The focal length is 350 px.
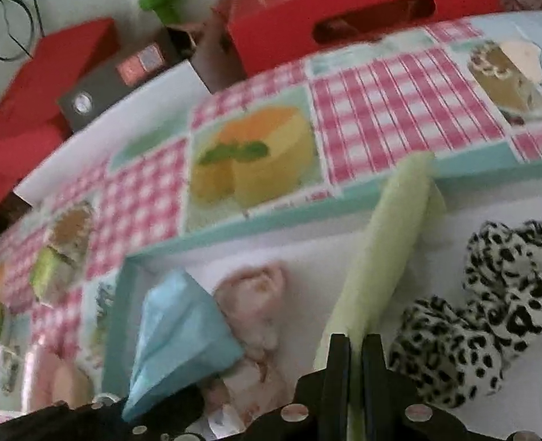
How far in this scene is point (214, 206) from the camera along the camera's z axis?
25.9 centimetres

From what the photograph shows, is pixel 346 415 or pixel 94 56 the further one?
pixel 94 56

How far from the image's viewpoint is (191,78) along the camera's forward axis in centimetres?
37.3

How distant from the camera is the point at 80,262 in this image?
31.6 cm

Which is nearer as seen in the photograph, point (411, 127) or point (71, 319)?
point (411, 127)

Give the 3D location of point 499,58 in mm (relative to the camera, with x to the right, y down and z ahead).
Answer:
(174, -138, 217)

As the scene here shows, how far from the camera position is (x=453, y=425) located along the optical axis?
0.204ft

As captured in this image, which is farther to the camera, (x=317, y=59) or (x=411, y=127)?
(x=317, y=59)

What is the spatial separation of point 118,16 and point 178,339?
0.669 m

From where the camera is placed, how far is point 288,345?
0.574 feet

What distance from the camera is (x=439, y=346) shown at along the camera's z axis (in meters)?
0.109

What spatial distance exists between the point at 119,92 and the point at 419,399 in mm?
438

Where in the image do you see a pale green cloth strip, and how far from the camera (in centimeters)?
(389,238), 14.0 centimeters

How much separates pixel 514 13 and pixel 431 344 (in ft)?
1.132

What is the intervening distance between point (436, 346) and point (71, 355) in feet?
0.960

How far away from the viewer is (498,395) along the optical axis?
0.376ft

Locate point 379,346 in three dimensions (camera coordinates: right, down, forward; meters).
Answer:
(0.034, 0.041, 0.104)

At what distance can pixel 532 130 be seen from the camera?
0.572 ft
